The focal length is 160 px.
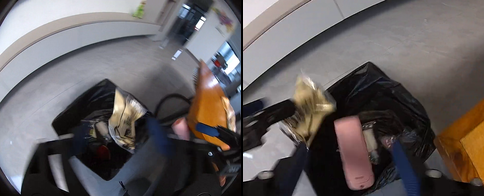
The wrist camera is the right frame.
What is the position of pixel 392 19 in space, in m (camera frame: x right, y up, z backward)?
(0.181, 0.474, -0.876)

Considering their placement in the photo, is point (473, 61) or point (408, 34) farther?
point (408, 34)

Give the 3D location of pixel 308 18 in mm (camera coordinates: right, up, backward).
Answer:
(-245, 367, -637)

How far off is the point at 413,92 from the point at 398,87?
254 millimetres

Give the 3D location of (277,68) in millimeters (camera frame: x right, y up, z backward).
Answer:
(-589, 207, -972)

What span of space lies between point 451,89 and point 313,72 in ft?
2.298

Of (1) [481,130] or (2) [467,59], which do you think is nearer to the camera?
(1) [481,130]

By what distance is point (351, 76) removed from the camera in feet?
1.595

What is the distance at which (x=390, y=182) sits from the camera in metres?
0.315

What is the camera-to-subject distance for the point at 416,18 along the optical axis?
83.4 cm

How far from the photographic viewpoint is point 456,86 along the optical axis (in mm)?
601

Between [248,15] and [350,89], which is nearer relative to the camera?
[350,89]

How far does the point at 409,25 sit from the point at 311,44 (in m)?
0.629

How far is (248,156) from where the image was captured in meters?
0.746

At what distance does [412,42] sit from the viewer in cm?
76.5

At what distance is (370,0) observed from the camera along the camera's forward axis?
0.696 metres

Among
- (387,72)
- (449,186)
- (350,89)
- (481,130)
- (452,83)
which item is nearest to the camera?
(449,186)

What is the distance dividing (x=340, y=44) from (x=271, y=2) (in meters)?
0.497

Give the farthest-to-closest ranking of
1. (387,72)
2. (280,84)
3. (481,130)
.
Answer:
(280,84) → (387,72) → (481,130)

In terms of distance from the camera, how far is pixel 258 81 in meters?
0.983

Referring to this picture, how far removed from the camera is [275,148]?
0.719 m

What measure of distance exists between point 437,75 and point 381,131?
1.160 feet

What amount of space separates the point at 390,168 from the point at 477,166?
0.808 feet
